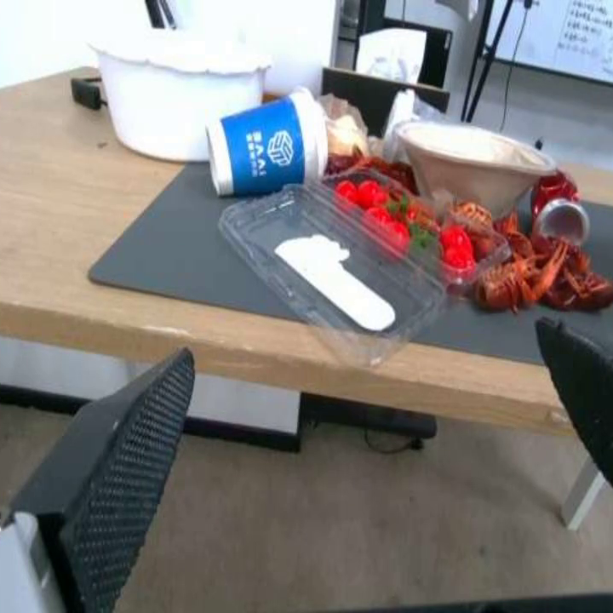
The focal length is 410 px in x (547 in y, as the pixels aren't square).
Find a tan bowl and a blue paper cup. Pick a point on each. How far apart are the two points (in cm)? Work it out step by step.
Tan bowl: at (465, 163), depth ≈ 42.4 cm
Blue paper cup: at (266, 147), depth ≈ 42.0 cm
Offset across the image ≈ 20.5 cm
Depth offset = 42.4 - 42.0 = 0.4 cm
Total distance = √(offset across the image² + depth offset²) = √(20.5² + 0.4²) = 20.5 cm
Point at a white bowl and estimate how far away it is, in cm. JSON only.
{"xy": [170, 82], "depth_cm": 44.0}
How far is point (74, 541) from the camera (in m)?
0.070
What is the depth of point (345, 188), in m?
0.443
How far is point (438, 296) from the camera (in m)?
0.311
